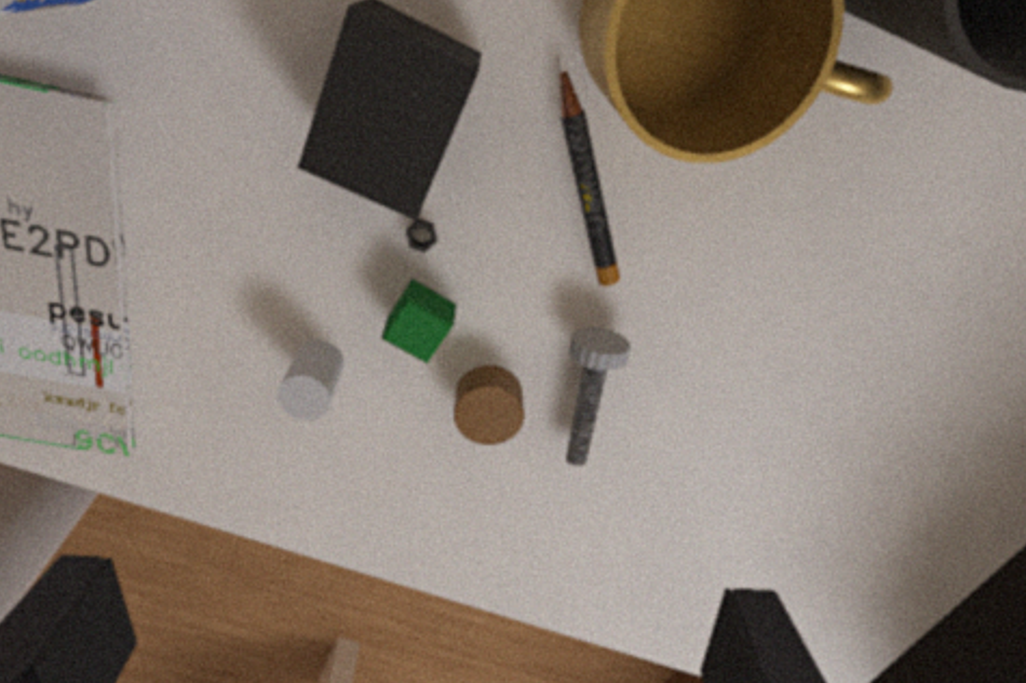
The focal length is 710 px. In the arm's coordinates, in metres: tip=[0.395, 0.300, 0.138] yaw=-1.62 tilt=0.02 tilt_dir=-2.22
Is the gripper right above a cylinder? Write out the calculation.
Cylinder: at (489, 405)
Going straight down, the gripper lands at: (464, 216)
Gap right in the image ≈ 0.016 m
Gap up in the image ≈ -0.087 m
Image right, in the arm's axes = (cos(yaw), sin(yaw)) = (cos(-1.62), sin(-1.62)) = (-0.049, -0.999)
Image up, in the arm's axes = (-sin(yaw), cos(yaw)) = (0.999, -0.049)
Move = gap right × image right + gap up × image up = 0.016 × (-0.049, -0.999) + (-0.087) × (0.999, -0.049) = (-0.088, -0.012) m
Target = tip + move = (0.395, 0.300) + (-0.088, -0.012) = (0.307, 0.288) m
Distance to move = √((-0.088)² + (-0.012)²) = 0.089 m
Lined up (within 0.02 m)? 0.089 ≥ 0.02, so no
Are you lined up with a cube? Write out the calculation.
Cube: at (420, 320)
Going straight down, the gripper lands at: (464, 216)
Gap right in the image ≈ -0.018 m
Gap up in the image ≈ -0.041 m
Image right, in the arm's axes = (cos(yaw), sin(yaw)) = (cos(-1.62), sin(-1.62)) = (-0.049, -0.999)
Image up, in the arm's axes = (-sin(yaw), cos(yaw)) = (0.999, -0.049)
Move = gap right × image right + gap up × image up = -0.018 × (-0.049, -0.999) + (-0.041) × (0.999, -0.049) = (-0.040, 0.020) m
Target = tip + move = (0.395, 0.300) + (-0.040, 0.020) = (0.355, 0.320) m
Distance to move = √((-0.040)² + 0.020²) = 0.045 m
Lined up (within 0.02 m)? 0.045 ≥ 0.02, so no
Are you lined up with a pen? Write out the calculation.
Pen: at (588, 182)
Going straight down, the gripper lands at: (464, 216)
Gap right in the image ≈ 0.054 m
Gap up in the image ≈ 0.022 m
Image right, in the arm's axes = (cos(yaw), sin(yaw)) = (cos(-1.62), sin(-1.62)) = (-0.049, -0.999)
Image up, in the arm's axes = (-sin(yaw), cos(yaw)) = (0.999, -0.049)
Move = gap right × image right + gap up × image up = 0.054 × (-0.049, -0.999) + 0.022 × (0.999, -0.049) = (0.019, -0.055) m
Target = tip + move = (0.395, 0.300) + (0.019, -0.055) = (0.414, 0.245) m
Distance to move = √(0.019² + (-0.055)²) = 0.058 m
Lined up (within 0.02 m)? 0.058 ≥ 0.02, so no
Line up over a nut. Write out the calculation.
Nut: at (422, 225)
Going straight down, the gripper lands at: (464, 216)
Gap right in the image ≈ -0.018 m
Gap up in the image ≈ -0.003 m
Image right, in the arm's axes = (cos(yaw), sin(yaw)) = (cos(-1.62), sin(-1.62)) = (-0.049, -0.999)
Image up, in the arm's axes = (-sin(yaw), cos(yaw)) = (0.999, -0.049)
Move = gap right × image right + gap up × image up = -0.018 × (-0.049, -0.999) + (-0.003) × (0.999, -0.049) = (-0.002, 0.018) m
Target = tip + move = (0.395, 0.300) + (-0.002, 0.018) = (0.393, 0.318) m
Distance to move = √((-0.002)² + 0.018²) = 0.018 m
Lined up already (within 0.02 m)? 0.018 < 0.02, so yes
